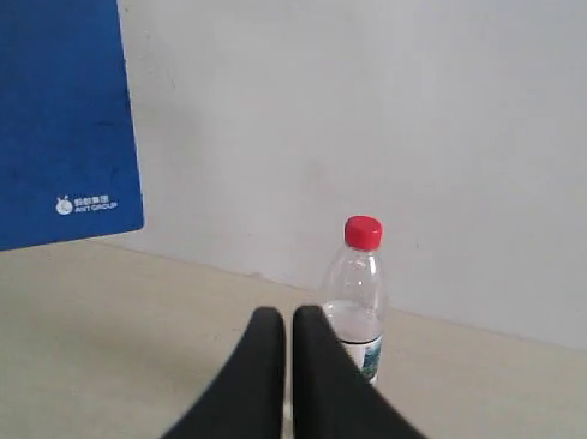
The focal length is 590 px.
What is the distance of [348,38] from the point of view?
2.114 ft

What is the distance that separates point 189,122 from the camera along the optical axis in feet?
2.453

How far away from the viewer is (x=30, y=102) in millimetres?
369

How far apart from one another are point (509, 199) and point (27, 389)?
0.552m

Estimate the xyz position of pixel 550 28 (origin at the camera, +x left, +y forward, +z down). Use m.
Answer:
(-0.255, 0.583, -0.190)

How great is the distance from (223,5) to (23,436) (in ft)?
1.593

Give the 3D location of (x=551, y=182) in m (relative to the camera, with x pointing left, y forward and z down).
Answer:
(-0.283, 0.652, -0.041)

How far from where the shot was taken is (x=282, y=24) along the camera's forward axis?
658mm

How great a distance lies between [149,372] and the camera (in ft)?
2.122

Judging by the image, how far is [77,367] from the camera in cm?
64.4

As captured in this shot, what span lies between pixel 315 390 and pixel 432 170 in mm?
624

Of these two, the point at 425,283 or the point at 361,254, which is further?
the point at 425,283

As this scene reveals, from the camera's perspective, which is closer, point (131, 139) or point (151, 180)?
point (131, 139)

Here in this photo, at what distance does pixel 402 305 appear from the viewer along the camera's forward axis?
2.554 ft

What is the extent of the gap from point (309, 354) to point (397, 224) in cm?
64.5

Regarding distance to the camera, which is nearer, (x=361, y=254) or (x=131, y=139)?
(x=131, y=139)

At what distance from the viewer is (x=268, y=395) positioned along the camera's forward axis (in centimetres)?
8.5

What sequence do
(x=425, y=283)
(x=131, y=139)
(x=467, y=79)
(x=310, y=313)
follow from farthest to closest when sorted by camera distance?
1. (x=425, y=283)
2. (x=467, y=79)
3. (x=131, y=139)
4. (x=310, y=313)

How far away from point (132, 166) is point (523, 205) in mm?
461

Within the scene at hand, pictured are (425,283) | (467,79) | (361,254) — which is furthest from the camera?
(425,283)

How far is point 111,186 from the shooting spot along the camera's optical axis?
39.2 centimetres

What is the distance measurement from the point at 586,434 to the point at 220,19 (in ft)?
1.939

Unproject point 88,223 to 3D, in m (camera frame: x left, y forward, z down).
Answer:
(0.133, 0.387, 0.003)
